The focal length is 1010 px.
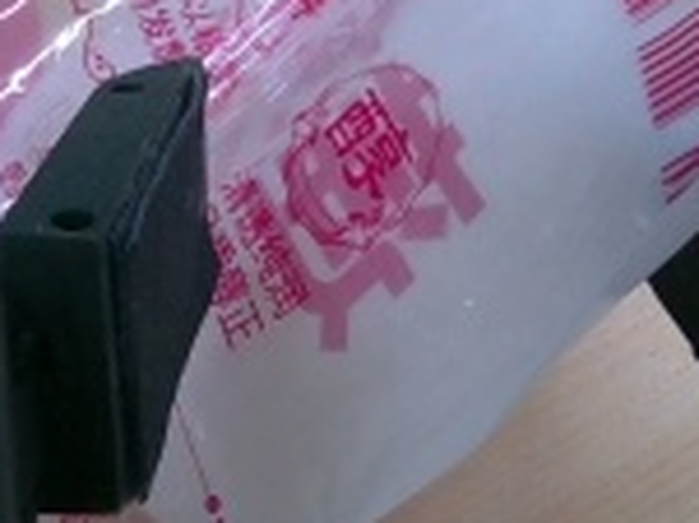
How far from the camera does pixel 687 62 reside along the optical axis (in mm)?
77

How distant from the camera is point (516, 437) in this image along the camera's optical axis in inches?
6.50

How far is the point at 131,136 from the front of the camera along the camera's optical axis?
8.9 cm

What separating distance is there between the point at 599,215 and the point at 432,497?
0.295 feet

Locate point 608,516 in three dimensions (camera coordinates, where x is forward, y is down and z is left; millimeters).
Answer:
(158, 38, -40)

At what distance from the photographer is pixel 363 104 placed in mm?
96

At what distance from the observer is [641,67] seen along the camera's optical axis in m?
0.079

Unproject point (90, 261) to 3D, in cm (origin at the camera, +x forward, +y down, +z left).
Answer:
(7.5, 0.0, 1.9)

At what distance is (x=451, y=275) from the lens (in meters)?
0.088

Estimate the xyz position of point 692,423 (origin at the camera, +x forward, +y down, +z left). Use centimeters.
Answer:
(16.5, 2.6, -5.5)

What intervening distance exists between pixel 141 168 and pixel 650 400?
11.0 centimetres

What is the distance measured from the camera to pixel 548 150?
0.274ft

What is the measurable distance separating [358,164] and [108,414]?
0.107ft

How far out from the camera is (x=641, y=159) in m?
0.079

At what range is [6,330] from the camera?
2.84 inches
